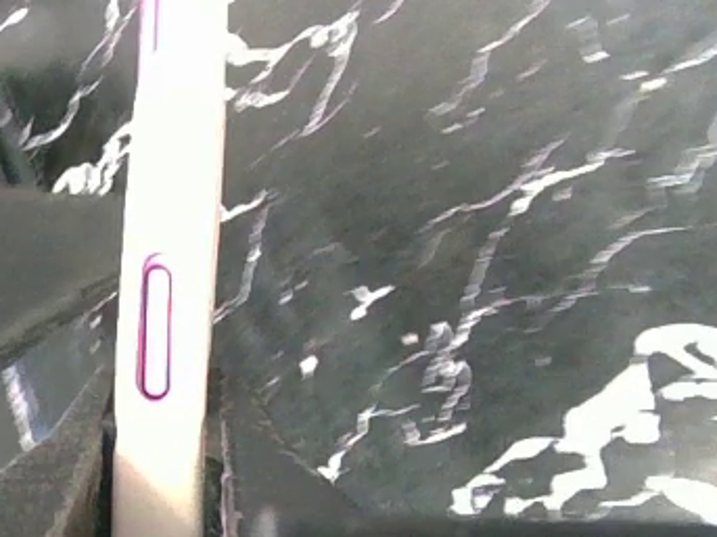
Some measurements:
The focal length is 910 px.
1. Determine the distance from the cream phone case @ (178,187) to the surface at (649,320). In centimetres, please. A rough figure will do. Number only.
17
2. Need the closer of the surface at (49,7) and the surface at (205,339) to the camera.
surface at (205,339)
3. The surface at (649,320) or the cream phone case @ (178,187): which one is farther away from the camera?
surface at (649,320)
4. what is distance of the surface at (703,320) to the camera
In centimetres, please. A rough figure will do. Number only.
24
5. From where the camera sits, does the surface at (314,308) lie nearer than the surface at (611,414)? Return a boolean.
False
6. For this image, determine the depth of the surface at (498,404). In centimetres, please. A rough figure will do. Number only.
27
7. Measure the surface at (498,404) to the surface at (611,414), straight line. In centimetres, please. A rough figure will do. Number only.
3
8. In the actual world, the surface at (205,339) is how far from the surface at (703,320) in centimetres? A rough figure will do. Number only.
17
